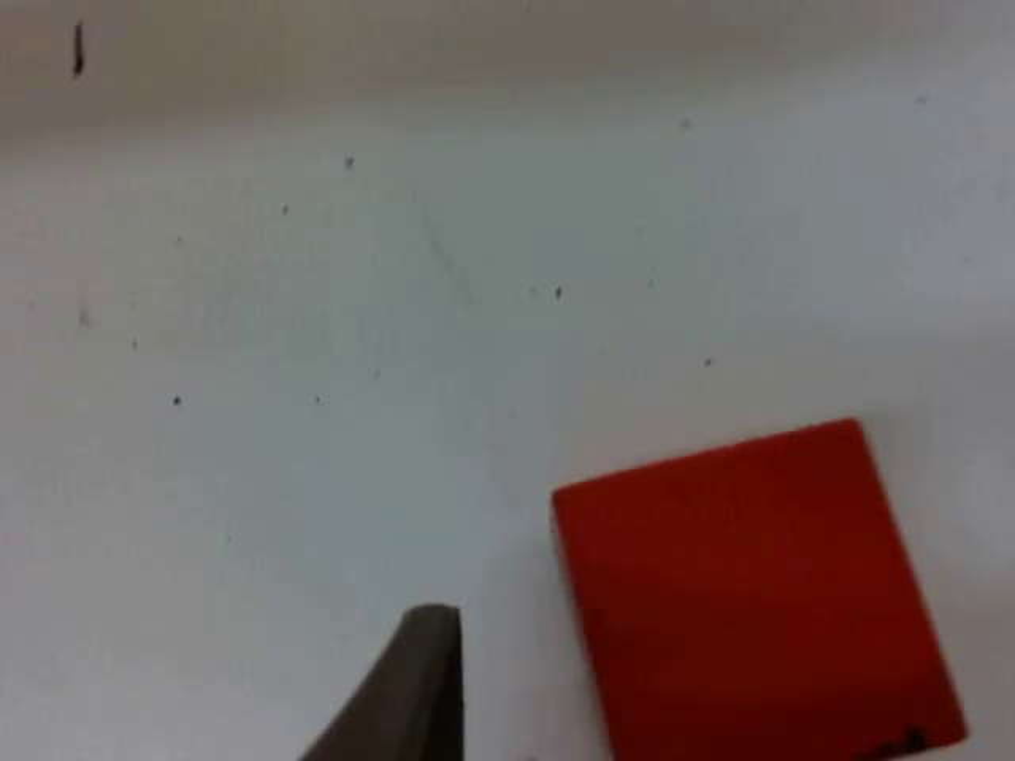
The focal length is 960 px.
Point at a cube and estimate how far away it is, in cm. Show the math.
Position in the image: (752, 596)
Endpoints: (588, 657), (914, 575)
Apparent size = √((914 - 588)² + (657 - 575)²) = 336 px
Physical size ≈ 5.0 cm
Distance = focal length · physical size / apparent size = 960 · 5.0 / 336 = 14.3 cm
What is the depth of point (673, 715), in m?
0.140
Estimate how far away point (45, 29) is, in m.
0.226
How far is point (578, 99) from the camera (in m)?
0.222
